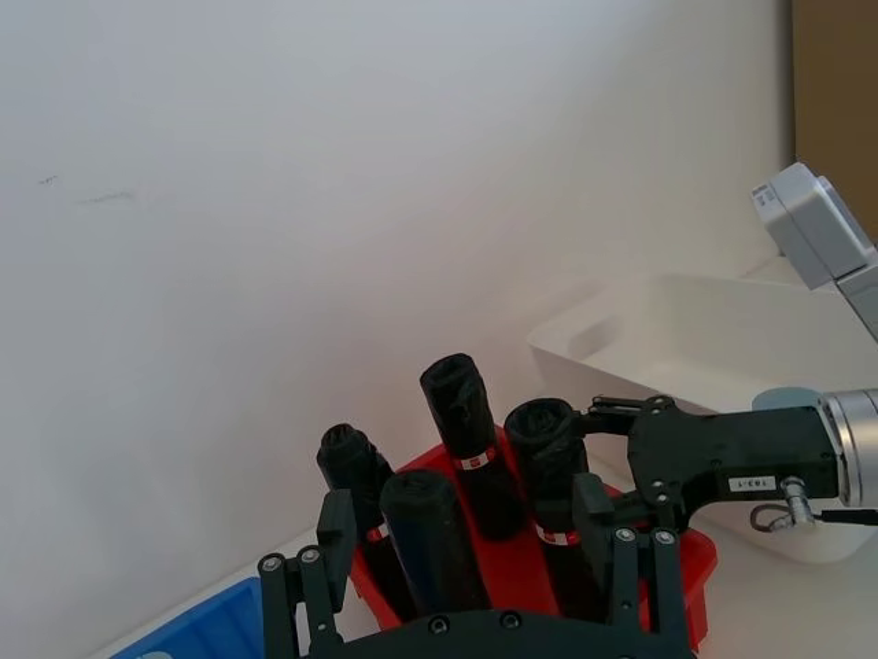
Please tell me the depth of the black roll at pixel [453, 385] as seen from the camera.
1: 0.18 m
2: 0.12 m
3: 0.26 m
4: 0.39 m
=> 4
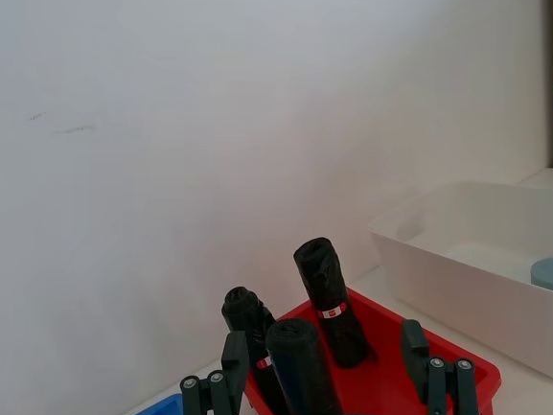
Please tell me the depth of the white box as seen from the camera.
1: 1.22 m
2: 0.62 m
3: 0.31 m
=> 2
